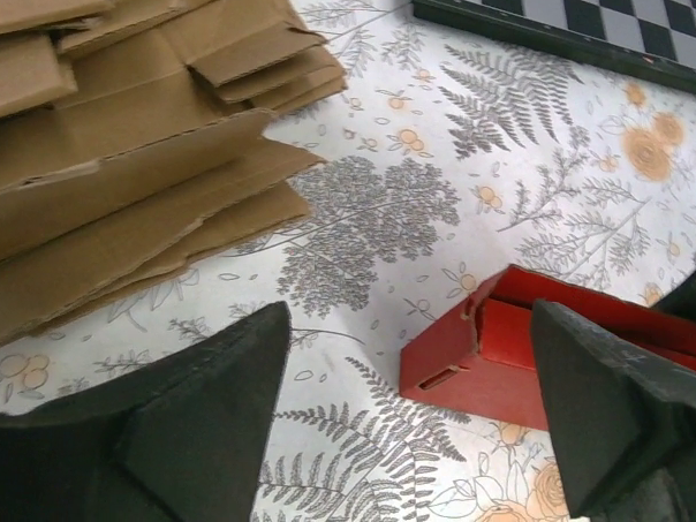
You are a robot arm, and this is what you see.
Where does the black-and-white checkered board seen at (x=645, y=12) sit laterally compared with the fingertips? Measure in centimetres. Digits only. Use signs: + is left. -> -19.1
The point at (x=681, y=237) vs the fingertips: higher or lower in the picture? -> higher
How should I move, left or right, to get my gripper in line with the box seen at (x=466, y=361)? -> right
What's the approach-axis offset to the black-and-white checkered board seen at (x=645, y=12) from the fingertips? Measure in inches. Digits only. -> 13.0
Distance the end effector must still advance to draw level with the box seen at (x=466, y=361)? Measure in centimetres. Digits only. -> 0.6
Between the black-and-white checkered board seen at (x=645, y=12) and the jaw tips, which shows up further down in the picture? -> the jaw tips
